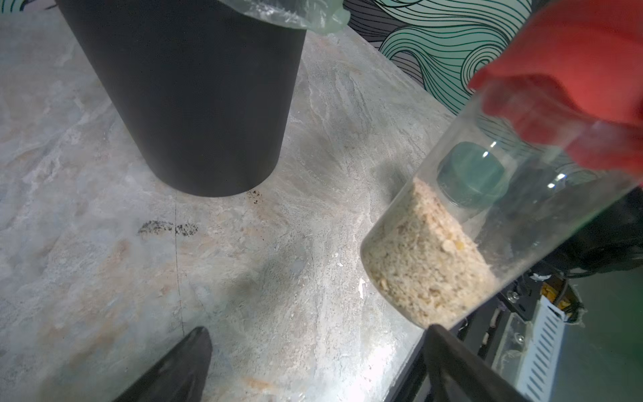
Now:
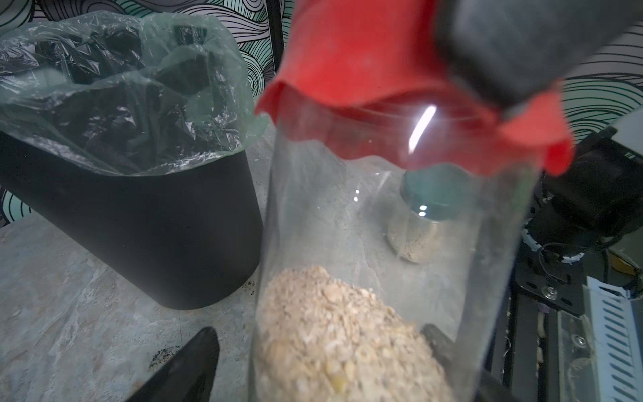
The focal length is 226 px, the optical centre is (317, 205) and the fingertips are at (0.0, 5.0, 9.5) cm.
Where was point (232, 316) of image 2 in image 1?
[232, 215]
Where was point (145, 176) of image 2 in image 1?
[223, 3]
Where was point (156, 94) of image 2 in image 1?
out of view
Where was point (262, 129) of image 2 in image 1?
[344, 22]
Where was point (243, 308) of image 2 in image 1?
[244, 212]
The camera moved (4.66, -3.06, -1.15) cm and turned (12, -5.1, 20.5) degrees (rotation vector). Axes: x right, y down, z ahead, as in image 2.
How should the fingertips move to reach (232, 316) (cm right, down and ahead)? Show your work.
Same point in image 1: (232, 215)
Lens distortion: small
With the camera's turn undone = (232, 215) rotated by (-12, 5.1, -20.5) degrees = (268, 288)
Disparity in x = 268 - 232 = 36 px
Pixels from centre = 268 - 317 = -49 px
Depth = (focal length * move right - pixels from centre * move ahead) / disparity = (226 * 4.66 - (-49) * (-1.15)) / 36 = (1053.16 - 56.35) / 36 = 996.81 / 36 = 27.7 cm
Right of the camera ≈ -10.4 cm
Down from the camera ≈ 12.7 cm
Offset = (right, down, depth) - fingertips = (-10.4, 12.7, 27.7) - (0.0, 5.0, 9.5) = (-10.4, 7.7, 18.2) cm
Between the fingers? no
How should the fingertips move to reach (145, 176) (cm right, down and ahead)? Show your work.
Same point in image 1: (223, 3)
Lens distortion: small, but non-square pixels can throw off triangulation
Estimated depth ≈ 14.7 cm
Right of the camera = (x - centre x) * depth / focal length = (145 - 317) * 14.7 / 226 = -11.2 cm
Down from the camera = (y - centre y) * depth / focal length = (176 - 205) * 14.7 / 226 = -1.9 cm
Offset = (right, down, depth) - fingertips = (-11.2, -1.9, 14.7) - (0.0, 5.0, 9.5) = (-11.2, -6.9, 5.2) cm
Between the fingers? no
